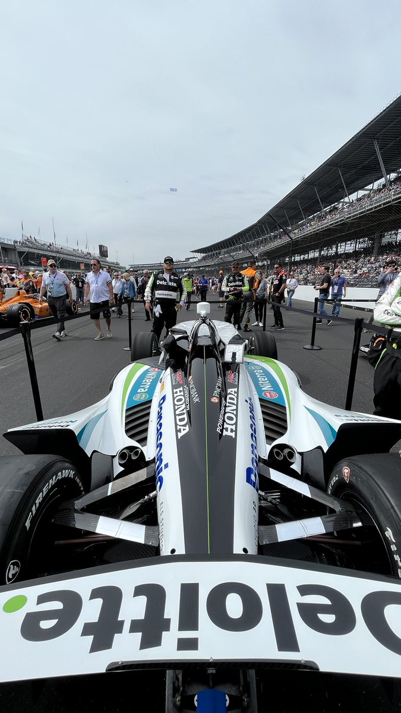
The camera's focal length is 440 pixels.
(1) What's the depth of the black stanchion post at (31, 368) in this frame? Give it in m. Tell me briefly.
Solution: The depth is 4.22 metres.
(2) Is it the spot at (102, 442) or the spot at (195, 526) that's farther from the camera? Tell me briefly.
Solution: The spot at (102, 442) lies farther out.
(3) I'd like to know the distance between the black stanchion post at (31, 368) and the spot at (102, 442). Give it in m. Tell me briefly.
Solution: About 1.47 metres.
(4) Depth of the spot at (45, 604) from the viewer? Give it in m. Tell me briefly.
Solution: Close to 1.90 metres.
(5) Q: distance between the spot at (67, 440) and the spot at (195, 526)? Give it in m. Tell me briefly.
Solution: Roughly 1.20 metres.
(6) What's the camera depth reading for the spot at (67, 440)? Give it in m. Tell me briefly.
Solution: Looks like 3.03 metres.
